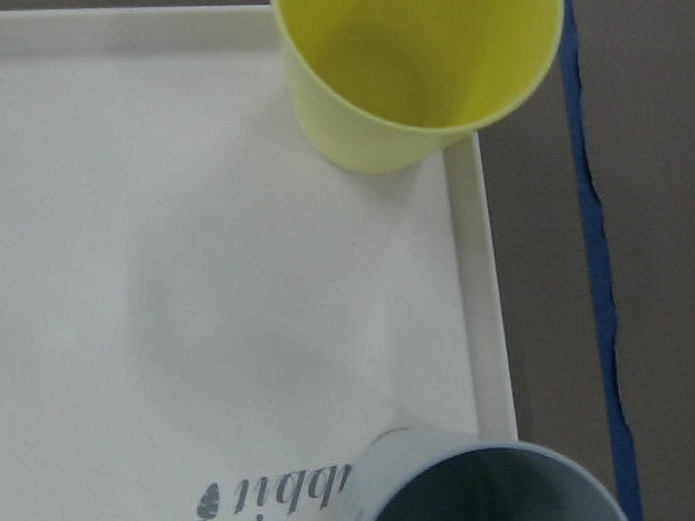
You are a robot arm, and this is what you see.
What's the as-the-crow-flies distance from the spot at pixel (581,128) to the spot at pixel (467,520)? Answer in cm.
Answer: 16.1 centimetres
How far off is the spot at pixel (430,314) from whoever took this picture? Answer in cm.
Answer: 23.3 centimetres
how far apart the spot at pixel (453,355) and the spot at pixel (555,267)
Answer in cm.
Answer: 5.6 centimetres
